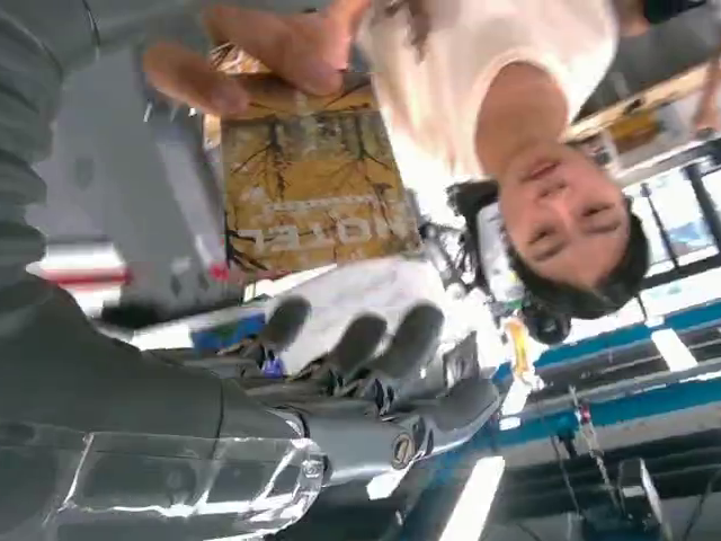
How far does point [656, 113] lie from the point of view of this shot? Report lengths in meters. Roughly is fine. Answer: The camera is 2.45 meters from point [656, 113].
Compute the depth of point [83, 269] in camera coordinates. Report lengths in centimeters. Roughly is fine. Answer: Point [83, 269] sits about 129 centimeters away.
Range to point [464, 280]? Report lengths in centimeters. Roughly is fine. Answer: The depth is 210 centimeters.
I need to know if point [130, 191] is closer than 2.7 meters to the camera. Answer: yes
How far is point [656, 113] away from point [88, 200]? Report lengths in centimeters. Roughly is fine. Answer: Roughly 259 centimeters.
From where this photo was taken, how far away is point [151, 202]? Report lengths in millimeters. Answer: The depth is 1351 millimeters.
